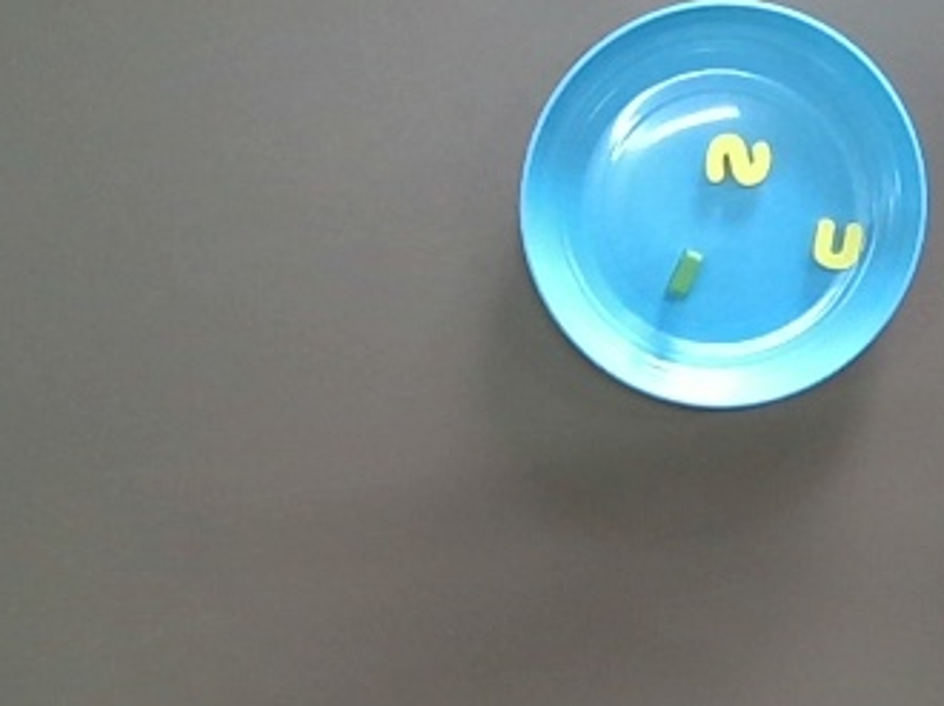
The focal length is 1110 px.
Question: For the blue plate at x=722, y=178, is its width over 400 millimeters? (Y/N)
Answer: N

